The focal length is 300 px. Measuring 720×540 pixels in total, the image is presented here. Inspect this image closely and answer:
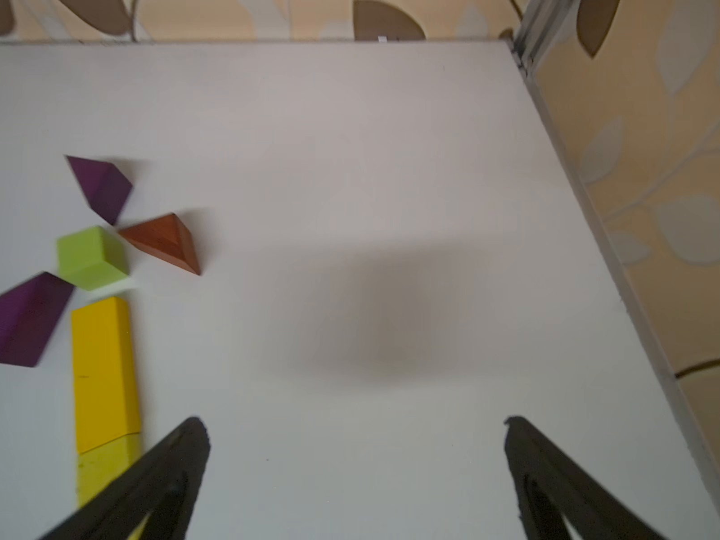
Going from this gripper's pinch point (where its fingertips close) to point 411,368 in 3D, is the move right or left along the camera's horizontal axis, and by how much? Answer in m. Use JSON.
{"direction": "right", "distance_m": 0.041}

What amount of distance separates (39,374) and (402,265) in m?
0.279

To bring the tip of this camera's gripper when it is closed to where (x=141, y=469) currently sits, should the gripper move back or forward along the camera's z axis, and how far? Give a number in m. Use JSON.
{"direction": "back", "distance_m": 0.024}

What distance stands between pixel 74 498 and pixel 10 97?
377 mm

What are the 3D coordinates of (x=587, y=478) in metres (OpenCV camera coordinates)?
(0.054, 0.046, 0.075)

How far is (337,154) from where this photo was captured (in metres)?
0.308

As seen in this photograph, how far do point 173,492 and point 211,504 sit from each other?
0.137 m

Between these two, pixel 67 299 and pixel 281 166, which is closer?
pixel 67 299

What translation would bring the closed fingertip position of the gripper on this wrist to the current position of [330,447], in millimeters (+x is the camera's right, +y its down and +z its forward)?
(-17, 62, 110)

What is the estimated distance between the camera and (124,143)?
29.1cm

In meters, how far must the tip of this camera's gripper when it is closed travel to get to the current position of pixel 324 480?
0.130

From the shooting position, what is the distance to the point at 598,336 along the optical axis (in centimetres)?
25.5

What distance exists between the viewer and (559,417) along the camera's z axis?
227mm

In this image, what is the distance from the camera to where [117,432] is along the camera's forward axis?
0.186 meters

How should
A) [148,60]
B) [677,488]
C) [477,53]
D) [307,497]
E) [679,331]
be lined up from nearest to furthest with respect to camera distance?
[307,497]
[677,488]
[679,331]
[148,60]
[477,53]

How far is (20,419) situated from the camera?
7.69 inches

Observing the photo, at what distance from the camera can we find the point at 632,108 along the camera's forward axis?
1.001 ft

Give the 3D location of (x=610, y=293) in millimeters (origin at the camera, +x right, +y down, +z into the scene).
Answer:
(219, 19, 273)

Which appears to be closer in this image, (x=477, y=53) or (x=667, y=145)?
(x=667, y=145)

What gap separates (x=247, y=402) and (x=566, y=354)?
0.806 ft

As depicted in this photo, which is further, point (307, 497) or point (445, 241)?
point (445, 241)

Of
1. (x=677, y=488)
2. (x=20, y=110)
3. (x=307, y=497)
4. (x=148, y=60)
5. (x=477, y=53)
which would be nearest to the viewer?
(x=307, y=497)

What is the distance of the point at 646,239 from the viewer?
0.960 ft

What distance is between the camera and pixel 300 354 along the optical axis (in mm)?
227

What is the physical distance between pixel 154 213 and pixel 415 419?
0.885ft

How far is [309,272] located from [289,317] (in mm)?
39

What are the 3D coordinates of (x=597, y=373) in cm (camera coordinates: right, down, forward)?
(18.4, 7.5, 24.3)
